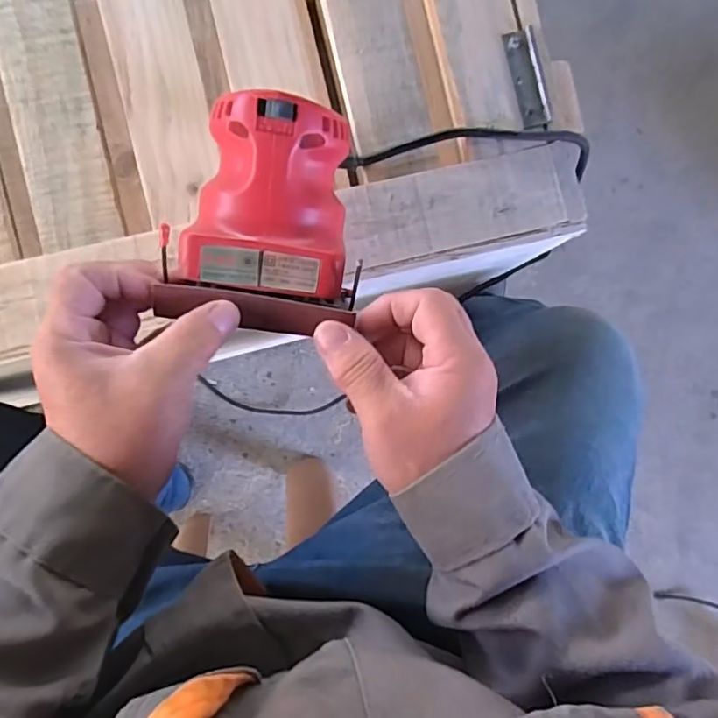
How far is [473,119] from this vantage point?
437 mm

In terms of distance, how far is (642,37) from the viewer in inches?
43.31

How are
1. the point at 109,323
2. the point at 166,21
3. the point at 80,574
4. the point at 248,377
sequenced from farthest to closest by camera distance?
the point at 248,377 > the point at 166,21 > the point at 109,323 > the point at 80,574

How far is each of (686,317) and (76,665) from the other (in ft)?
3.490

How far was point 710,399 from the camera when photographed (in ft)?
3.350

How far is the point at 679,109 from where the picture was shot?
100.5 centimetres

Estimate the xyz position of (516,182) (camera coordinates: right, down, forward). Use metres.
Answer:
(0.119, -0.133, 0.437)

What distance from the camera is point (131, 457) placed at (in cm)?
28.7

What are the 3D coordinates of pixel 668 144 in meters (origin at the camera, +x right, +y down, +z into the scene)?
(0.547, -0.379, 1.021)

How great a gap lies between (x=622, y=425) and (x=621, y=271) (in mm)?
651

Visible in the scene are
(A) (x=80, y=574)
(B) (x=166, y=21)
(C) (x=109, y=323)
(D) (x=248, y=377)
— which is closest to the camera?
(A) (x=80, y=574)

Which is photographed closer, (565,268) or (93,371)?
(93,371)

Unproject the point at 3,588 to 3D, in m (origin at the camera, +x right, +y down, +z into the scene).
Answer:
(-0.166, 0.107, 0.270)

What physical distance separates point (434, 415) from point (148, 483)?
0.152 meters

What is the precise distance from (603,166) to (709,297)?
0.299 m

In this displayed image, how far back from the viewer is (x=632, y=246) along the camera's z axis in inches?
40.87

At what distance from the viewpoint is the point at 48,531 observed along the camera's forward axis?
0.274 m

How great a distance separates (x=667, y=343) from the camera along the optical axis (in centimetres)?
103.3

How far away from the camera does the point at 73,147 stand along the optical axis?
43.0cm

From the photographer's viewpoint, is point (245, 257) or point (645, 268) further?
point (645, 268)

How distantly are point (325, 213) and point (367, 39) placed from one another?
0.618 ft

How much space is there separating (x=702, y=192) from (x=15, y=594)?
1168mm
